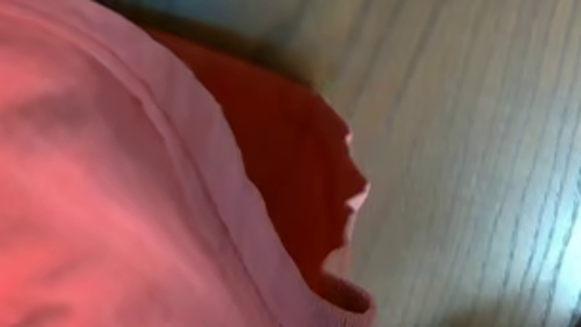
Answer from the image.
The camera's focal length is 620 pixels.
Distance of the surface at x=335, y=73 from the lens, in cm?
Its depth is about 26.3 centimetres.
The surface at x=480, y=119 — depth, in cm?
Roughly 25.3 centimetres.
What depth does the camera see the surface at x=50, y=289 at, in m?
It's about 0.317 metres away.
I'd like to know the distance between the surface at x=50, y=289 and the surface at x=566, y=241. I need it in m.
I get 0.247 metres.
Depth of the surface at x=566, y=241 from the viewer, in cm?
The surface at x=566, y=241 sits about 25.6 centimetres away.
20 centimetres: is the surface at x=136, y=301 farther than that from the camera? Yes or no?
yes
